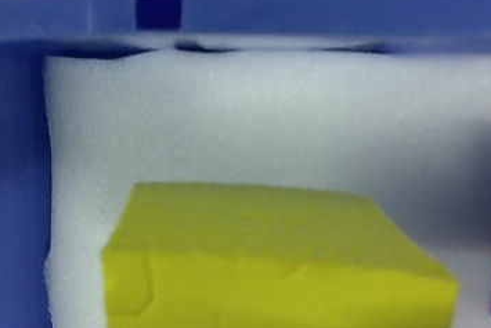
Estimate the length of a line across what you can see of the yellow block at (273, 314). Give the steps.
Actual size ≈ 5.8 cm
Edge pixels: (107, 314), (452, 314)
Size in the image = 452 - 107 = 345 px
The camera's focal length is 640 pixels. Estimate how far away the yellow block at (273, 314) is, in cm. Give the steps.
Distance = focal length × actual size / size in the image = 640 × 5.8 / 345 = 10.8 cm
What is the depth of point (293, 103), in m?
0.247
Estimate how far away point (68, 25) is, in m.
0.147
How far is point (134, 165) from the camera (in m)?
0.254
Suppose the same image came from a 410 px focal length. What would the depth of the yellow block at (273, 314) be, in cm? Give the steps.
Distance = focal length × actual size / size in the image = 410 × 5.8 / 345 = 6.9 cm
